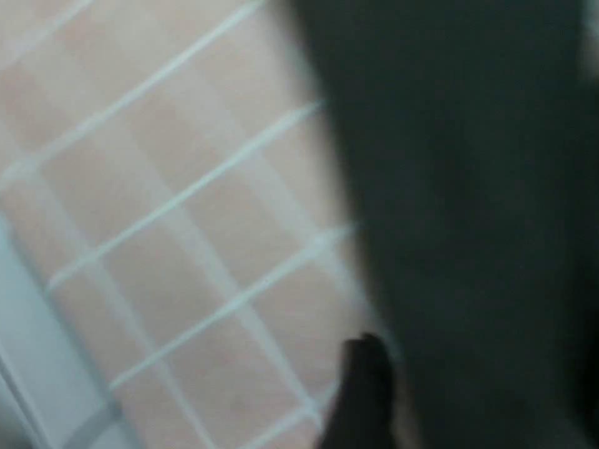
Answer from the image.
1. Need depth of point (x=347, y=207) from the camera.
21.9 cm
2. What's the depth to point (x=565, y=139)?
21.8 cm
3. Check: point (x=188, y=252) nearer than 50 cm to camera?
yes
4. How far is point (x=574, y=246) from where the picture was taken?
21.4 cm
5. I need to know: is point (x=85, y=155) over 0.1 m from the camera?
yes
